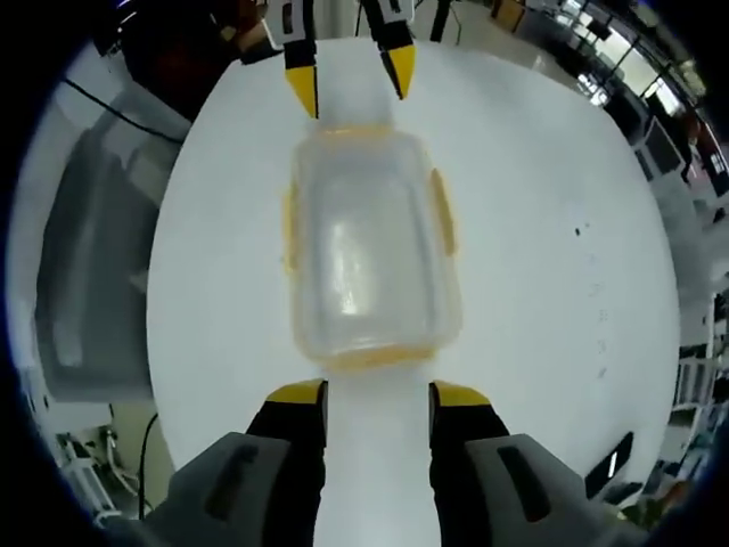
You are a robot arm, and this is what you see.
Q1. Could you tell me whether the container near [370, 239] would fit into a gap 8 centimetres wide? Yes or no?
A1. No

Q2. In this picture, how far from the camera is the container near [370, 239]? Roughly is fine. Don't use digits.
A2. Twenty-three centimetres

